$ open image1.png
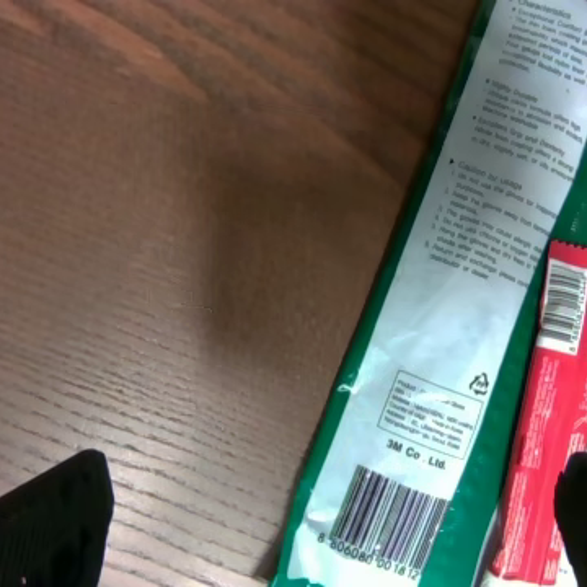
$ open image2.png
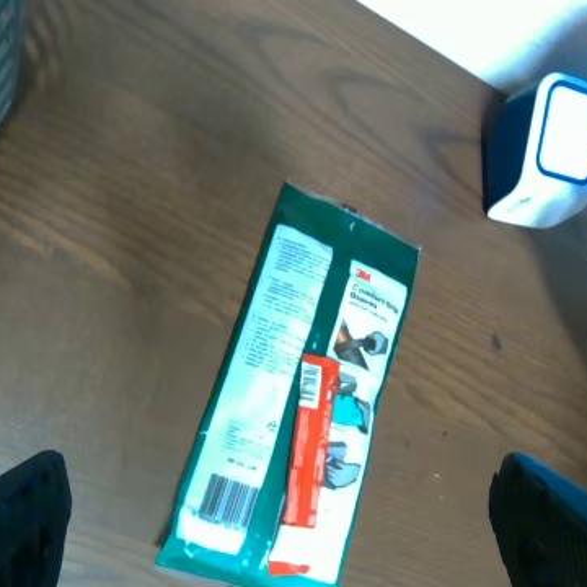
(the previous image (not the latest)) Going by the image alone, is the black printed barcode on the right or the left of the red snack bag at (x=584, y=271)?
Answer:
left
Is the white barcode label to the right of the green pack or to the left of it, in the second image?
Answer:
left
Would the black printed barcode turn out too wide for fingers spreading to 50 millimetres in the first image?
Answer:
no
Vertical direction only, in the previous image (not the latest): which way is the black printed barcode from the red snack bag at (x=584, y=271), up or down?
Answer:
down
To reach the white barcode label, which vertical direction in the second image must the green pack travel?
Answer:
down
